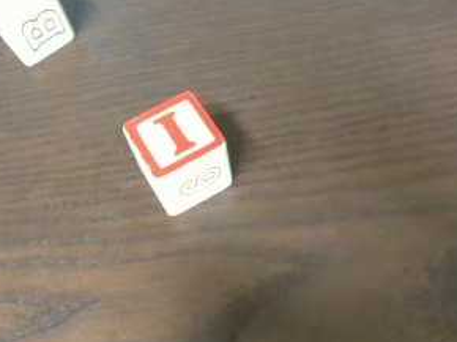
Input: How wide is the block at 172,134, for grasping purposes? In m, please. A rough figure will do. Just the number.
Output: 0.03
